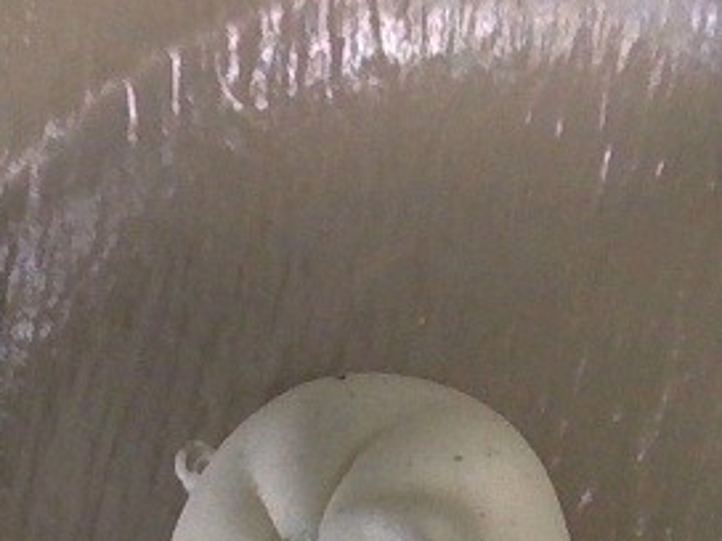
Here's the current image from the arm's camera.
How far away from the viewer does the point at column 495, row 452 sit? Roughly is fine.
~0.10 metres.

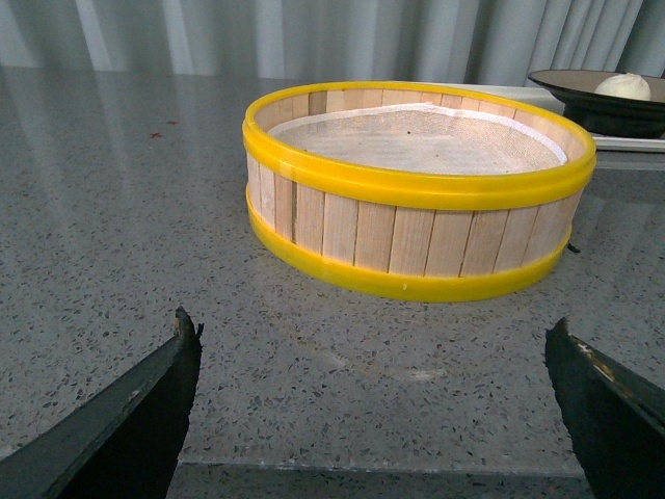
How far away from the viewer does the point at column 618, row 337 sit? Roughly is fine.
~0.20 metres.

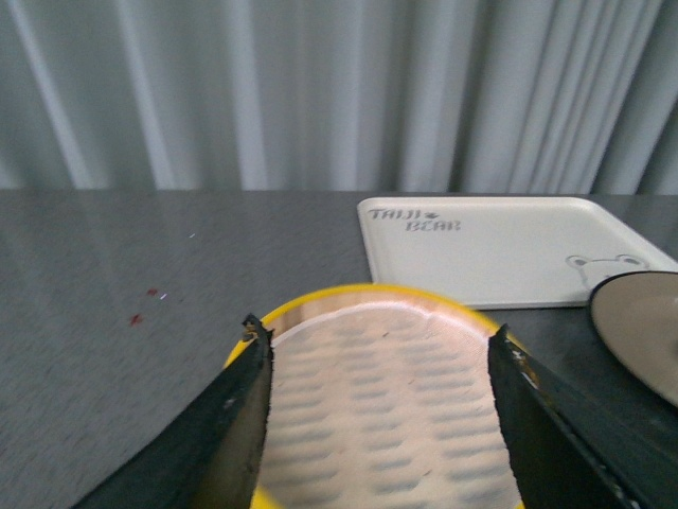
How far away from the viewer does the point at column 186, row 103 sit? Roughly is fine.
~0.64 metres.

